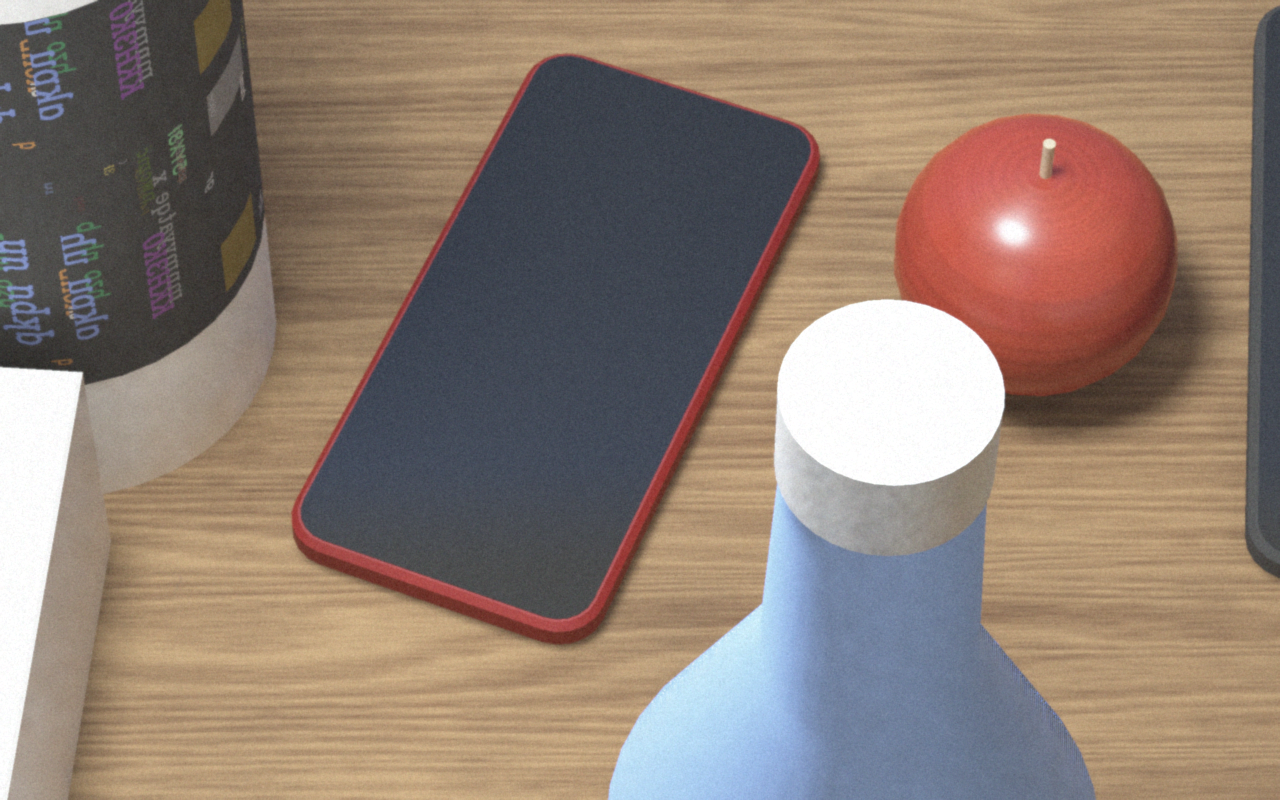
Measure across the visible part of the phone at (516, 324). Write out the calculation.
Real size ≈ 7.1 cm
Endpoints: (417, 276), (702, 414)
Apparent size = sqrt((702 - 417)^2 + (414 - 276)^2) = 317 px
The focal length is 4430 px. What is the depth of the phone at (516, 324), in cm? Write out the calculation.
Distance from the camera = focal length * real size / apparent size = 4430 * 7.1 / 317 = 99.2 cm
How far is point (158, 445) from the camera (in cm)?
93.5
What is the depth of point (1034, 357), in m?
0.924
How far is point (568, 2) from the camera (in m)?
1.020
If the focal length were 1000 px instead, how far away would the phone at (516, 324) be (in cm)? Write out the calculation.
Distance from the camera = focal length * real size / apparent size = 1000 * 7.1 / 317 = 22.4 cm
